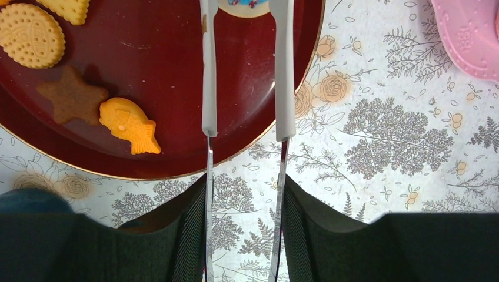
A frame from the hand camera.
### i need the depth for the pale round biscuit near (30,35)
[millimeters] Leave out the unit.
198

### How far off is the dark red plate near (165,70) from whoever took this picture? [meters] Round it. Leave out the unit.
0.23

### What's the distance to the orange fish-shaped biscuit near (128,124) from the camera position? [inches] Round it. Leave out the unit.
9

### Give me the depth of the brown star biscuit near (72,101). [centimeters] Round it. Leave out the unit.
21

